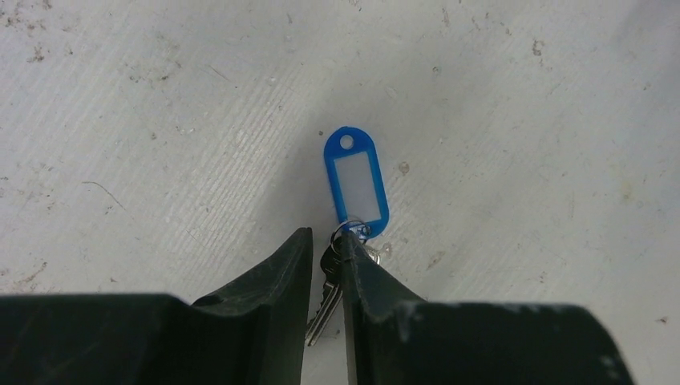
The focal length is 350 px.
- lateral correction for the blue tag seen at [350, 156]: right by 1.0 centimetres
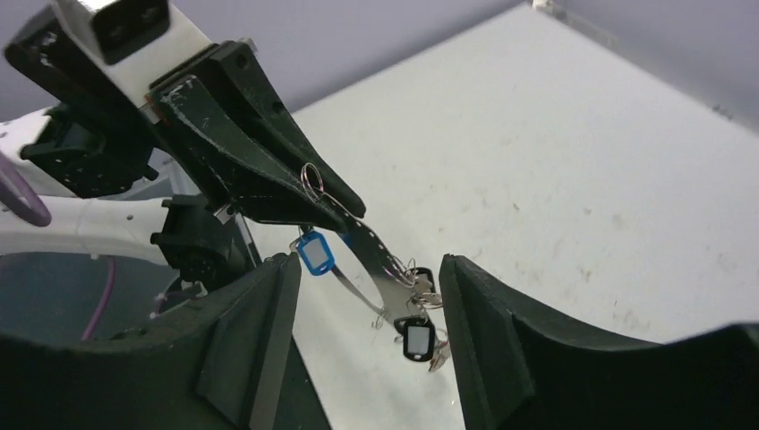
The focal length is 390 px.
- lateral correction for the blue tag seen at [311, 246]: left by 4.4 centimetres
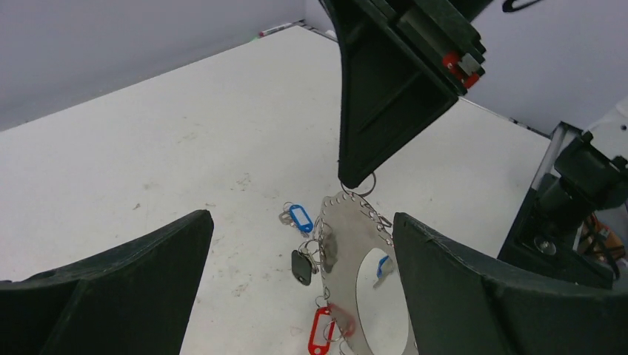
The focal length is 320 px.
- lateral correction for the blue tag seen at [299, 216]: left by 1.5 centimetres
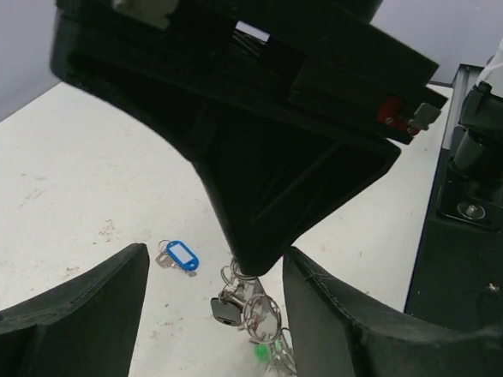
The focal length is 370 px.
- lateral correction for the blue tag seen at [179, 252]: left by 5.2 centimetres
